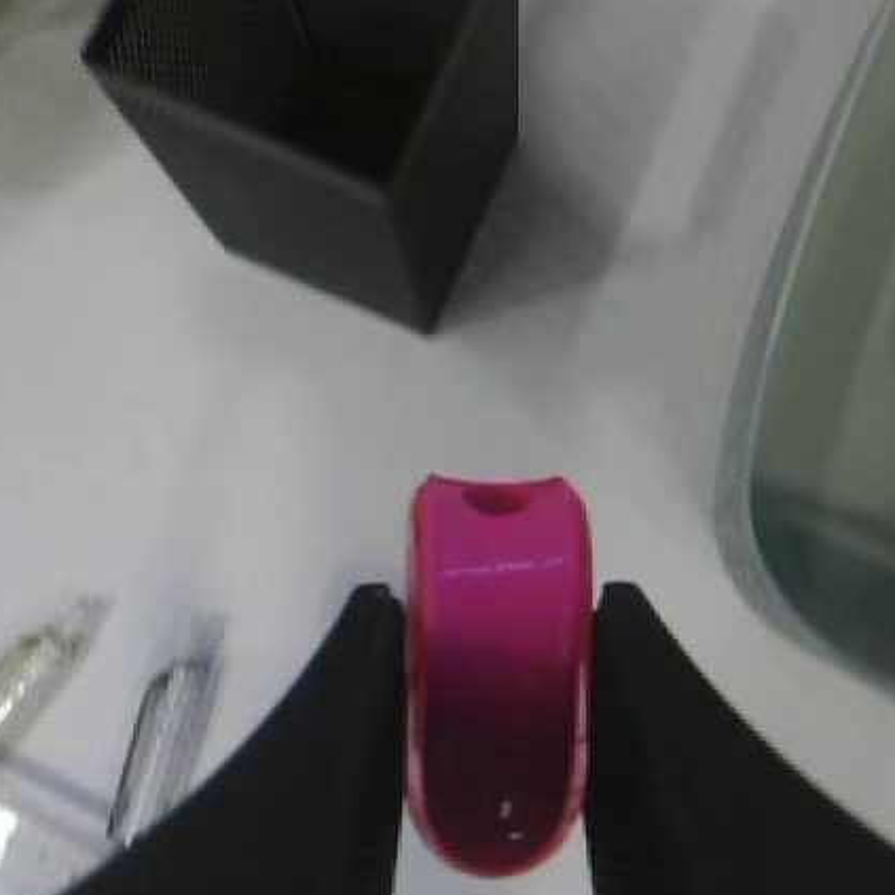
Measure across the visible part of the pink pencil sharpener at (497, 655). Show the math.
True size ≈ 4.1 cm
Opposite edges: (494, 877), (501, 483)
Apparent size = √((501 − 494)² + (877 − 483)²) = 394 px
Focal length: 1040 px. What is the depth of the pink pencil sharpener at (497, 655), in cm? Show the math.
Depth = focal length × true size / apparent size = 1040 × 4.1 / 394 = 10.8 cm
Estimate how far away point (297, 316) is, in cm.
32.1
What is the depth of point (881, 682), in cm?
22.1
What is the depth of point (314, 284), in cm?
31.2
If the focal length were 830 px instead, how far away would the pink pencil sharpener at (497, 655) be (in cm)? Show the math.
Depth = focal length × true size / apparent size = 830 × 4.1 / 394 = 8.6 cm
